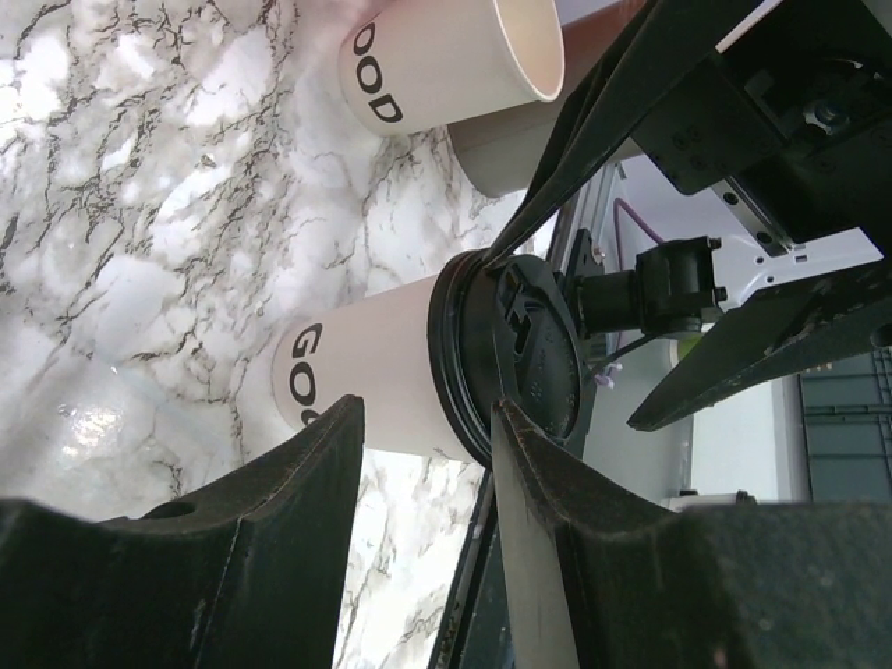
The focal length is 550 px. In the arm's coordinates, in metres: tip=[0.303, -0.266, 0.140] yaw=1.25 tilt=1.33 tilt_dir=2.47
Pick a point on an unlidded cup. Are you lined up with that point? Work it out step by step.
Unlidded cup: at (446, 56)
Going straight down, the gripper lands at: (183, 436)
Offset right in the picture: about 0.066 m
Offset up in the picture: about 0.191 m
Picture right, in the arm's axes = (cos(yaw), sin(yaw)) = (cos(1.25), sin(1.25)) = (0.315, 0.949)
Picture up, in the arm's axes = (-sin(yaw), cos(yaw)) = (-0.949, 0.315)
Move = offset right * picture right + offset up * picture up = 0.066 * (0.315, 0.949) + 0.191 * (-0.949, 0.315) = (-0.160, 0.123) m
Target = tip + move = (0.303, -0.266) + (-0.160, 0.123) = (0.143, -0.143) m
Distance to move = sqrt((-0.160)^2 + 0.123^2) = 0.202 m
Lined up (within 0.02 m)? 0.202 >= 0.02, so no
